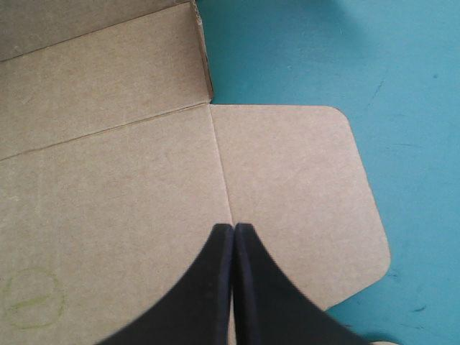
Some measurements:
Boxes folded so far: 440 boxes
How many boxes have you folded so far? 440 boxes
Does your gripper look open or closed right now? Closed, or nearly so
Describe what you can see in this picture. Dark gripper fingers point up from the bottom edge over a creased piece of brown cardboard with a rounded flap, lying on a blue-green surface.
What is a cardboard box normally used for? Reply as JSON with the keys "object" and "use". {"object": "cardboard box", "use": "packing, storing or shipping things"}
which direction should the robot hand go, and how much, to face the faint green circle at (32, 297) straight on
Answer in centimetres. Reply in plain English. To center the faint green circle at (32, 297) on the tool axis, the gripper moves 14.6 centimeters left and 11.7 centimeters down.
